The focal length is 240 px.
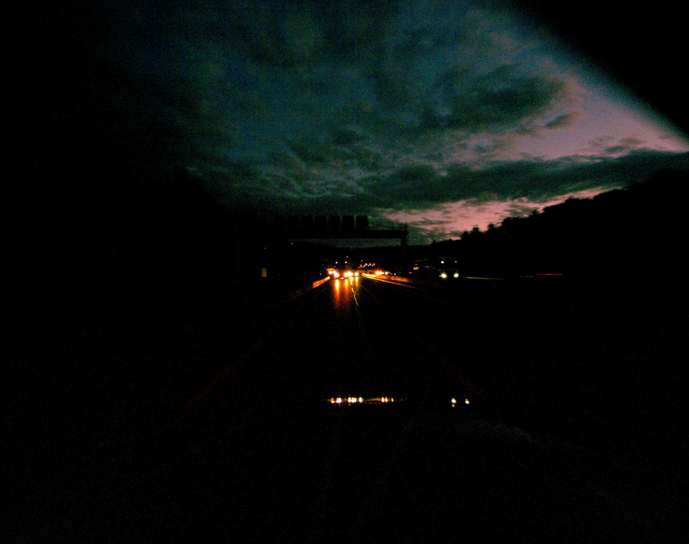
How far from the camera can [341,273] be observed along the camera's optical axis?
48.3 metres

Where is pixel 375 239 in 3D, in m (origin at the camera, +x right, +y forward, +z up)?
(3.80, 30.96, 4.47)

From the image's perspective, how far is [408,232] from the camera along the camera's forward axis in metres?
30.7

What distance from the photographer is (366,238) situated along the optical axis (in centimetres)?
3131

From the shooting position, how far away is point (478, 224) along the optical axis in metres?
68.9

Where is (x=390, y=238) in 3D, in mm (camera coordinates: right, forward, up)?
(5747, 31183, 4595)

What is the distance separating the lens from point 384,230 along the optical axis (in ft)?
101

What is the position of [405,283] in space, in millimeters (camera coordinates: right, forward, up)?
(5412, 21903, -787)

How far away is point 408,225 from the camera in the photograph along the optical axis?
1213 inches

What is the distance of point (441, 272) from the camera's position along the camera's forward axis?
128 ft

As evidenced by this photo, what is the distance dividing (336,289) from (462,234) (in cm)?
6822

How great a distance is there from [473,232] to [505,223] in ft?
30.6

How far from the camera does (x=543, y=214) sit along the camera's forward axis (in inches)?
1934

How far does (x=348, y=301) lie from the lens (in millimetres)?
13079
